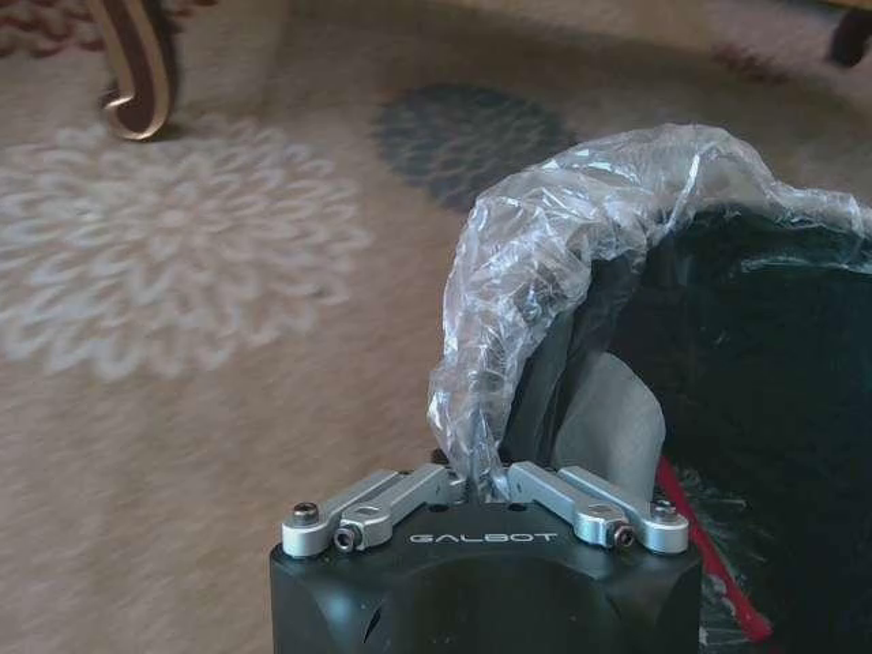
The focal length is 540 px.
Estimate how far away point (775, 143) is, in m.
1.062
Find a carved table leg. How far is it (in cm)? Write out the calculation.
Pixel: (134, 27)
Edge pixels: (112, 70), (174, 62)
Size in pixels = √((174 - 112)² + (70 - 62)²) = 63 px
Actual size ≈ 7.1 cm
Depth = focal length × actual size / size in pixels = 540 × 7.1 / 63 = 60.9 cm
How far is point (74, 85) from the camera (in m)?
0.741
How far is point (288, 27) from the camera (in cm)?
95.8
